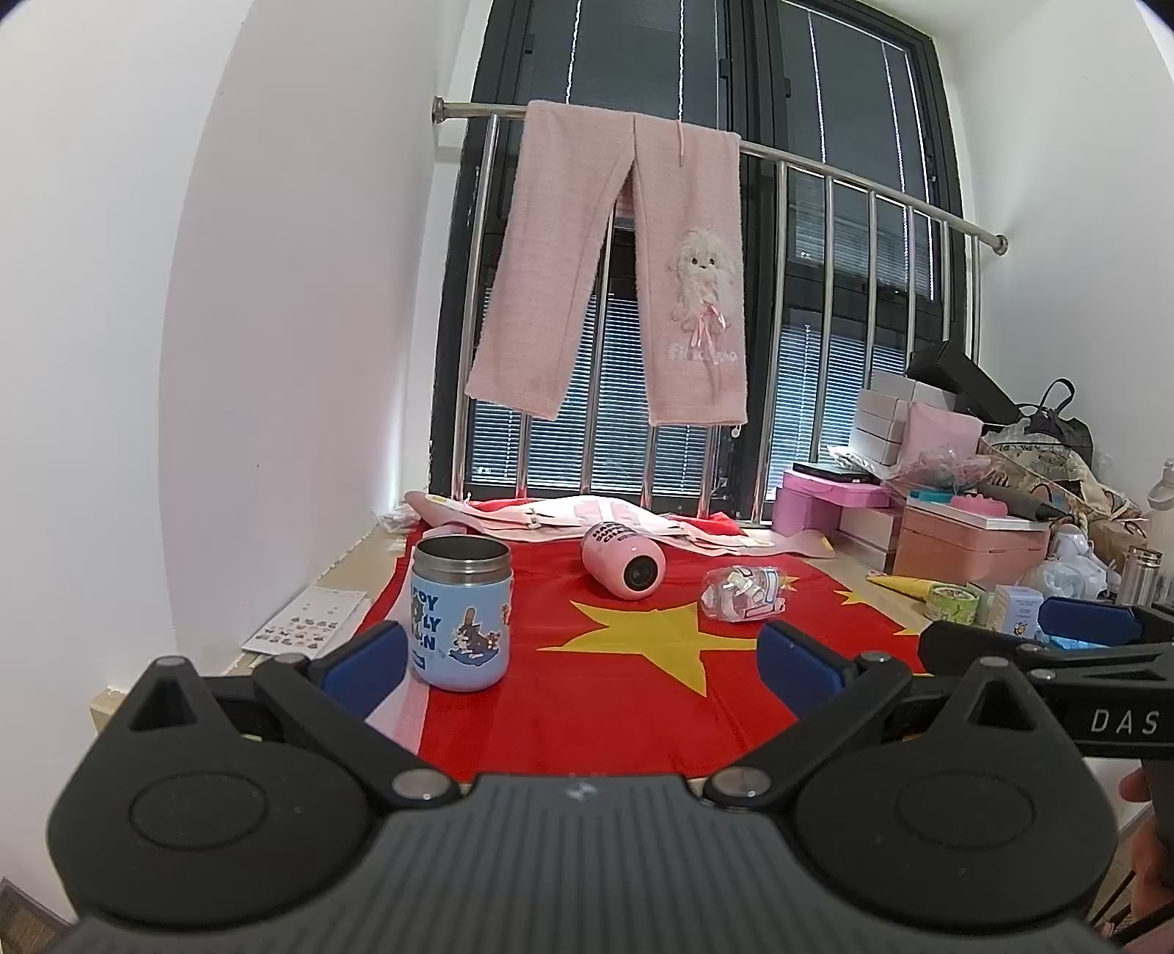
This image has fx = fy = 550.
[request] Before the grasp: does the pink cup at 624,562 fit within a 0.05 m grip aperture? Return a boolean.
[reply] false
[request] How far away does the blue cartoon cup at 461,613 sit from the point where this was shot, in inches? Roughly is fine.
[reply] Around 16 in.
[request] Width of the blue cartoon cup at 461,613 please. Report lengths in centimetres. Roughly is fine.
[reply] Somewhere near 8 cm.
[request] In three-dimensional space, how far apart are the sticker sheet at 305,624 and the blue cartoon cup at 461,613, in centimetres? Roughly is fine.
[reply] Roughly 22 cm.
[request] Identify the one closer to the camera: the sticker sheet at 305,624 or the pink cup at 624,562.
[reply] The sticker sheet is closer.
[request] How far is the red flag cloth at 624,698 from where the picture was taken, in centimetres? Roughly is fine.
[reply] I'd say 44 cm.
